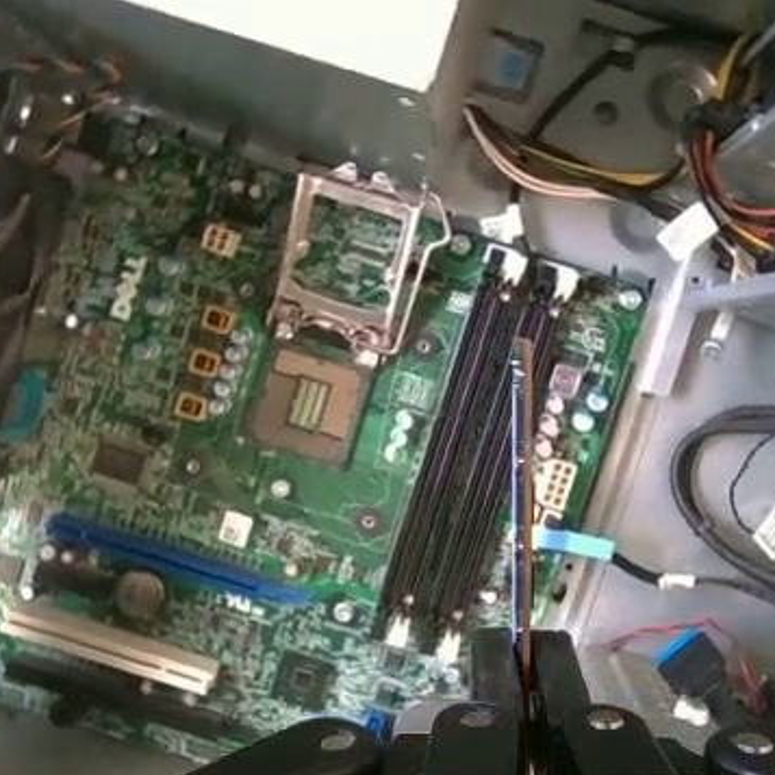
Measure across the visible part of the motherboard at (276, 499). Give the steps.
Physical size ≈ 24.7 cm
Edges: (184, 755), (388, 189)
Apparent size = √((388 − 184)² + (755 − 189)²) = 602 px
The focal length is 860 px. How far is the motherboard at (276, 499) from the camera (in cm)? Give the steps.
Depth = focal length × physical size ÷ apparent size = 860 × 24.7 ÷ 602 = 35.3 cm
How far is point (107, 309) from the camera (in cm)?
34.7
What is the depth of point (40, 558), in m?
0.349
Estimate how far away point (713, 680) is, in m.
0.311
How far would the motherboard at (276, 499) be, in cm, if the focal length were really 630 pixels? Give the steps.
Depth = focal length × physical size ÷ apparent size = 630 × 24.7 ÷ 602 = 25.8 cm
